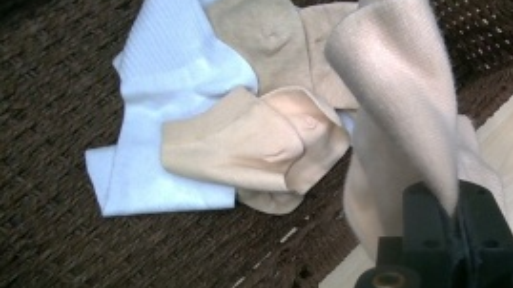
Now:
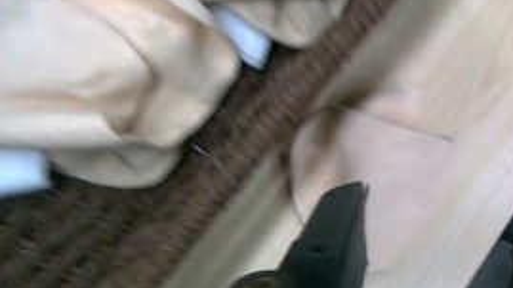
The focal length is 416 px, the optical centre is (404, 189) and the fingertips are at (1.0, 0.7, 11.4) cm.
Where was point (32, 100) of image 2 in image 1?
[241, 160]
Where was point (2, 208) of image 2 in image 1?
[200, 216]
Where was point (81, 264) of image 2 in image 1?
[234, 256]
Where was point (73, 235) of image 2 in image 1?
[233, 237]
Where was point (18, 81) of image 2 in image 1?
[238, 148]
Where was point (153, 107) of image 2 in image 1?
[294, 167]
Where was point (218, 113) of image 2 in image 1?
[328, 175]
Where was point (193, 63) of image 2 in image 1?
[324, 146]
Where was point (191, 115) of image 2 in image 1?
[316, 176]
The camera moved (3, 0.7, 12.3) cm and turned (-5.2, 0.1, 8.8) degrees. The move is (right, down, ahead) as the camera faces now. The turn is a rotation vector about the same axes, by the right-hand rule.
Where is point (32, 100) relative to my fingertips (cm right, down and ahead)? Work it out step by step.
Match in image 1: (241, 160)
Lens distortion: small
Corrected for the turn = (241, 160) rotated by (5.2, -0.1, -8.8) degrees = (233, 148)
Parallax in x = 233 − 32 = 201 px
Pixels from centre = 233 − 404 = -171 px
Depth = (focal length × move right − pixels from centre × move ahead) / parallax = (416 × 3 − (-171) × 12.3) / 201 = (1248 − (-2103.3)) / 201 = 3351.3 / 201 = 16.7 cm
Right of the camera ≈ -15.1 cm
Down from the camera ≈ -3.6 cm
Offset = (right, down, depth) − fingertips = (-15.1, -3.6, 16.7) − (1.0, 0.7, 11.4) = (-16.1, -4.3, 5.3) cm
Between the fingers? no
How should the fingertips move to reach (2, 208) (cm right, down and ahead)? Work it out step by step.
Match in image 1: (200, 216)
Lens distortion: small
Corrected for the turn = (200, 216) rotated by (5.2, -0.1, -8.8) degrees = (204, 209)
Parallax in x = 204 − 2 = 202 px
Pixels from centre = 204 − 404 = -200 px
Depth = (focal length × move right − pixels from centre × move ahead) / parallax = (416 × 3 − (-200) × 12.3) / 202 = (1248 − (-2460)) / 202 = 3708 / 202 = 18.4 cm
Right of the camera ≈ -18.0 cm
Down from the camera ≈ 0.9 cm
Offset = (right, down, depth) − fingertips = (-18.0, 0.9, 18.4) − (1.0, 0.7, 11.4) = (-19.0, 0.2, 7.0) cm
Between the fingers? no
